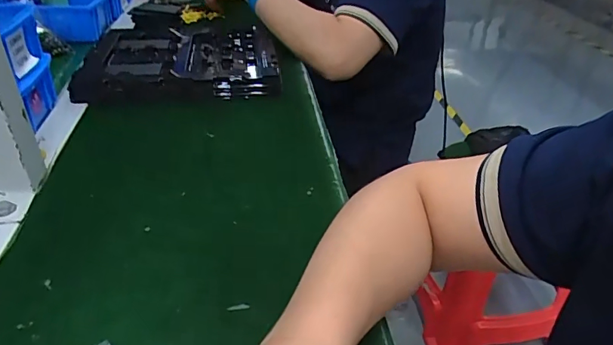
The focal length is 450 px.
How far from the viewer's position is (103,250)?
0.381m

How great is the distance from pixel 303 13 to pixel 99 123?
0.323 metres

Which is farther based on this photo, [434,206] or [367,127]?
[367,127]

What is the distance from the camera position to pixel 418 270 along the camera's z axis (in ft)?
1.038

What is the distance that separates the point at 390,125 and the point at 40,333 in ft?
2.367

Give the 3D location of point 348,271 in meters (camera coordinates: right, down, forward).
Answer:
(0.025, 0.061, 0.278)

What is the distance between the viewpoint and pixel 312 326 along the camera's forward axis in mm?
238

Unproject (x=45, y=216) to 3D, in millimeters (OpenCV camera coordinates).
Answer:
(-239, 40, 415)

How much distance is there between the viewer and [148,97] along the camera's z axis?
58.1 centimetres

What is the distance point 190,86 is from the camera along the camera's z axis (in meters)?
0.590

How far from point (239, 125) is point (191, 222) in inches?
8.71

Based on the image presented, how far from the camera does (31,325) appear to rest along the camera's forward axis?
32.1 cm

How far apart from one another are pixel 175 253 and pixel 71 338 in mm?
95

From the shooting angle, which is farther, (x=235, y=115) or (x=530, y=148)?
(x=235, y=115)

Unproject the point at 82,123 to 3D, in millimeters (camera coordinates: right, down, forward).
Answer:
(-289, -64, 584)

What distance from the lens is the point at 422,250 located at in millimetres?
322

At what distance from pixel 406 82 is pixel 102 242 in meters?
0.622

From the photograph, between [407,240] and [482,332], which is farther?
[482,332]

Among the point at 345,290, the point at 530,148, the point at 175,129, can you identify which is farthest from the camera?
the point at 175,129

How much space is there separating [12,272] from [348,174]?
703mm

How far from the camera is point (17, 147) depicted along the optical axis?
0.401 metres

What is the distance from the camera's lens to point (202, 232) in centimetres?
40.0

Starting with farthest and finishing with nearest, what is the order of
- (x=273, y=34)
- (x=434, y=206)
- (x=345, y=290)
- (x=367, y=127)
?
(x=367, y=127) > (x=273, y=34) > (x=434, y=206) > (x=345, y=290)
